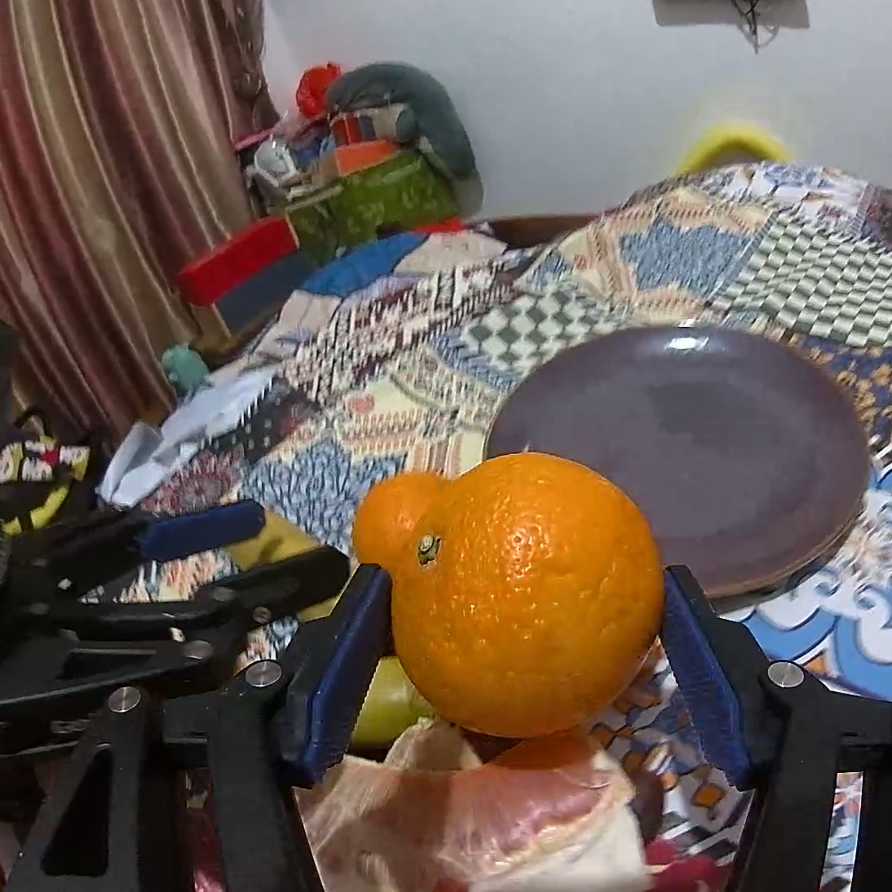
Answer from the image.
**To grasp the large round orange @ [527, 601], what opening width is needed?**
53mm.

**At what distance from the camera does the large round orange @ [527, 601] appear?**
89mm.

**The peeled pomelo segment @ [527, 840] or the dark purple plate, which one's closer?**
The peeled pomelo segment.

